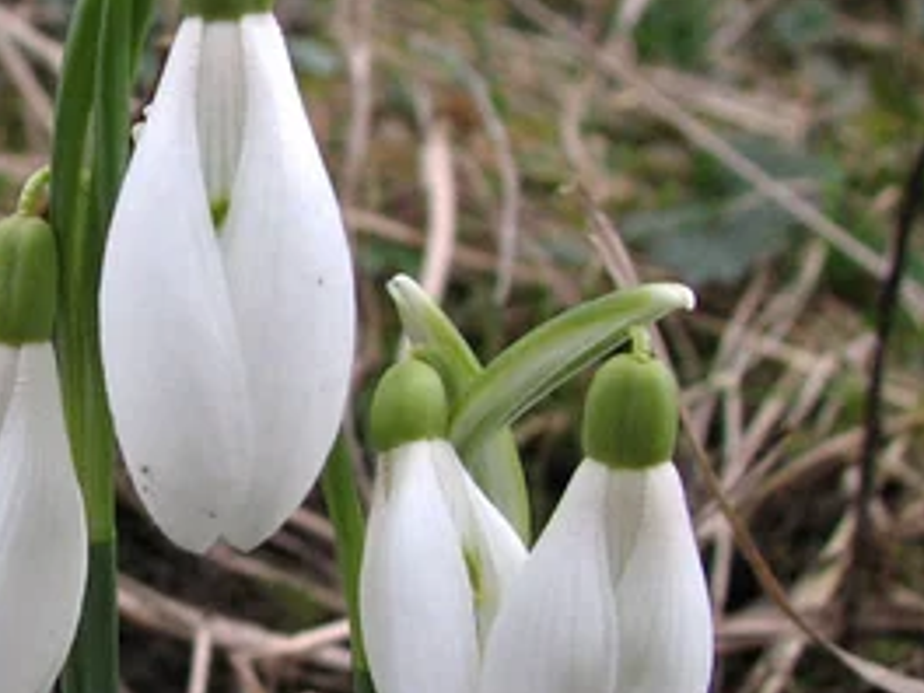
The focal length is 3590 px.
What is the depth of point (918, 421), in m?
0.405
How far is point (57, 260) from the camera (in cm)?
19.5
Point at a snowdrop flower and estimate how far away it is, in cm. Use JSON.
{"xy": [229, 257], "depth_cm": 18.1}
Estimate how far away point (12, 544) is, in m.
0.191
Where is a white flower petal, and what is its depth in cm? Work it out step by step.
Pixel: (285, 288)
Edges: (264, 15), (278, 526)
Size in the image = sqrt((278 - 264)^2 + (526 - 15)^2) = 511 px
Actual size ≈ 2.6 cm
Depth = focal length * actual size / size in the image = 3590 * 2.6 / 511 = 18.3 cm
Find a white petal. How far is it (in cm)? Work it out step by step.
Pixel: (173, 327)
Edges: (180, 33), (194, 551)
Size in the image = sqrt((194 - 180)^2 + (551 - 33)^2) = 518 px
Actual size ≈ 2.6 cm
Depth = focal length * actual size / size in the image = 3590 * 2.6 / 518 = 18.0 cm
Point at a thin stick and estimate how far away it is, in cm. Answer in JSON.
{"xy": [890, 323], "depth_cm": 33.6}
